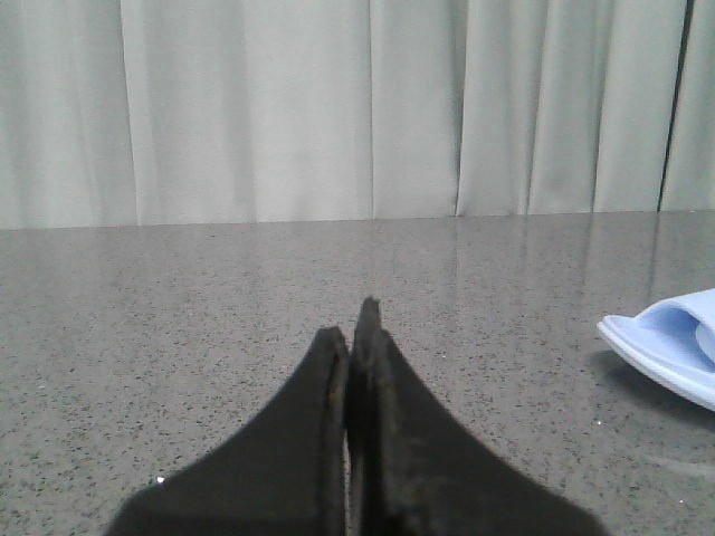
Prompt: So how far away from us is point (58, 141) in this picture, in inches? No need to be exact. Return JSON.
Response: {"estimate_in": 27}

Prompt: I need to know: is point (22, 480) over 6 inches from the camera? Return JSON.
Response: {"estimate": true}

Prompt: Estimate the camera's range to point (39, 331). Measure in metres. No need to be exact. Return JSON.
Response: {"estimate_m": 0.42}

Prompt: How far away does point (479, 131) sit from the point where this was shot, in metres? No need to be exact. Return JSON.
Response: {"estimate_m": 0.73}

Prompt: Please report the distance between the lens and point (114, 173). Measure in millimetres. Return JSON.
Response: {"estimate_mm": 712}

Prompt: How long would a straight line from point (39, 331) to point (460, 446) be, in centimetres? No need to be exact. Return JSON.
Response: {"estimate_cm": 44}

